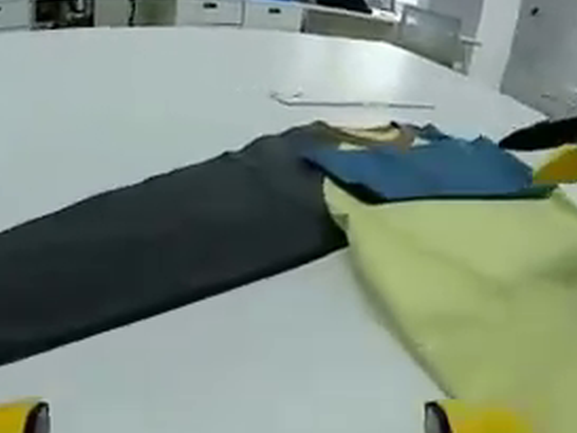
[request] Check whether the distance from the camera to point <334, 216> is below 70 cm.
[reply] yep
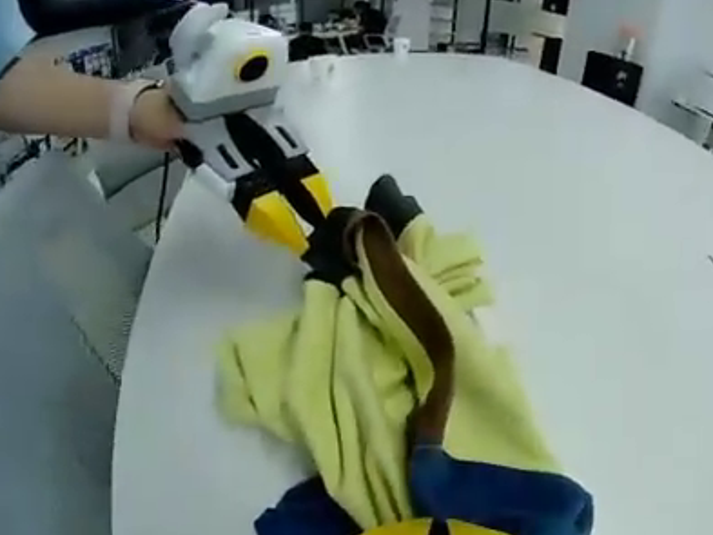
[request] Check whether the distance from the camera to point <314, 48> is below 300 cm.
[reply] nope
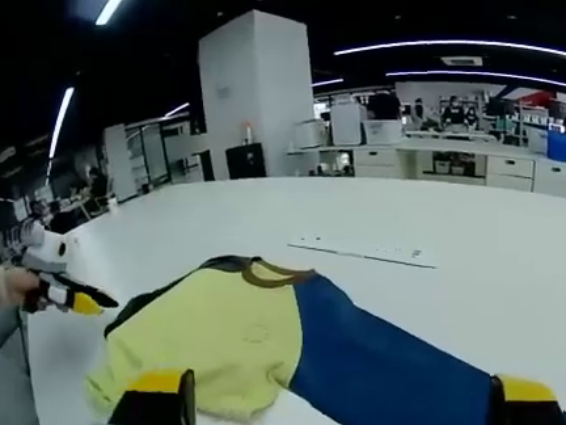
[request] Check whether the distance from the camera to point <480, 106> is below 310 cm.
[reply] nope
